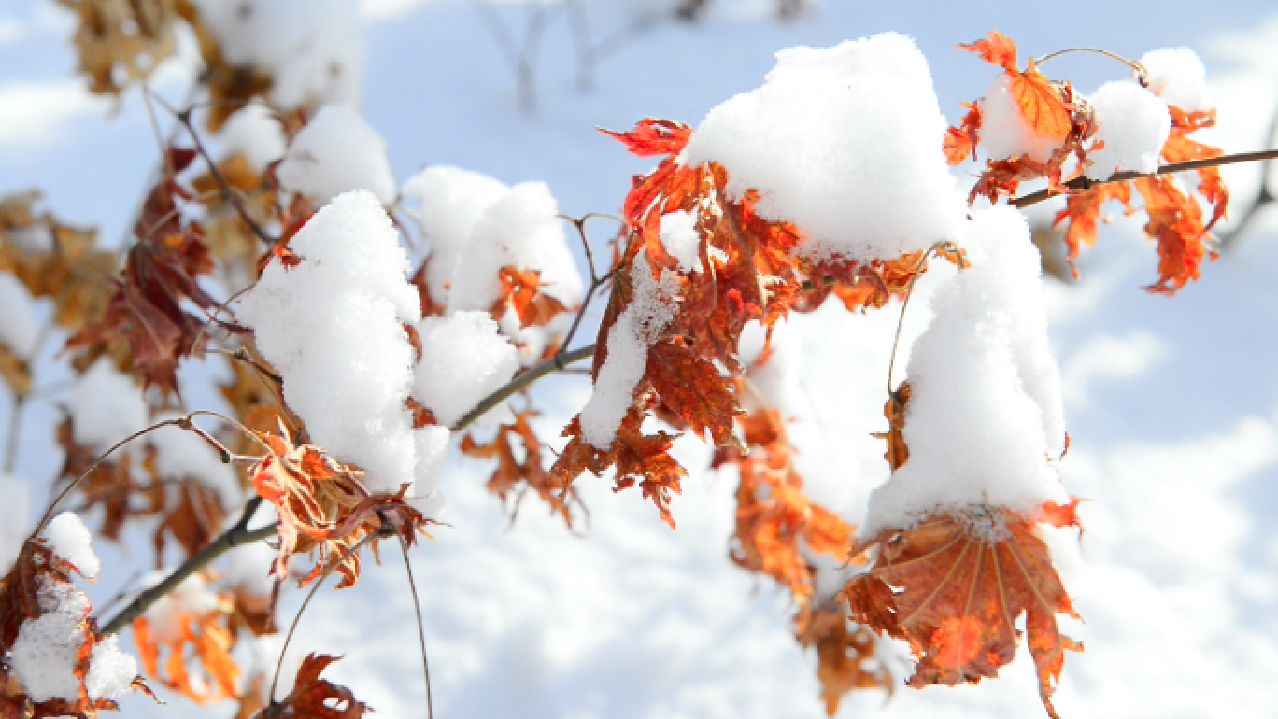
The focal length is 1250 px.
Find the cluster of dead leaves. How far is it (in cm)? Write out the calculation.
Pixel: (705, 309)
Opposite edges: (623, 488), (753, 193)
Size in pixels = √((753 - 623)² + (488 - 193)²) = 322 px
Physical size ≈ 9.1 cm
Distance = focal length · physical size / size in pixels = 1250 · 9.1 / 322 = 35.3 cm
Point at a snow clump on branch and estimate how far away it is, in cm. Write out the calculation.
Pixel: (981, 391)
Opposite edges: (951, 507), (1015, 211)
Size in pixels = √((1015 - 951)² + (507 - 211)²) = 303 px
Physical size ≈ 8.4 cm
Distance = focal length · physical size / size in pixels = 1250 · 8.4 / 303 = 34.7 cm
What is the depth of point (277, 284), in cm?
39.2
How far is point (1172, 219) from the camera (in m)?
0.459
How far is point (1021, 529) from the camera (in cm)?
33.9
